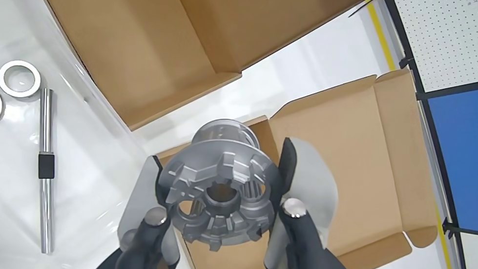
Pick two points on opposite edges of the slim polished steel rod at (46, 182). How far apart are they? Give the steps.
Actual size ≈ 22.6 cm
Edges: (46, 88), (46, 253)
Apparent size = 253 - 88 = 165 px
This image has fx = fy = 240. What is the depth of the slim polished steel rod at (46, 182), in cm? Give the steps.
Depth = focal length * actual size / apparent size = 240 * 22.6 / 165 = 32.9 cm
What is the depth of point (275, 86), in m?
0.527
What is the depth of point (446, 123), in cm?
172.3
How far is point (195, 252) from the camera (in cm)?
40.4
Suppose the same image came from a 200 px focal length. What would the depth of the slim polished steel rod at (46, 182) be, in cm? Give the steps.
Depth = focal length * actual size / apparent size = 200 * 22.6 / 165 = 27.4 cm
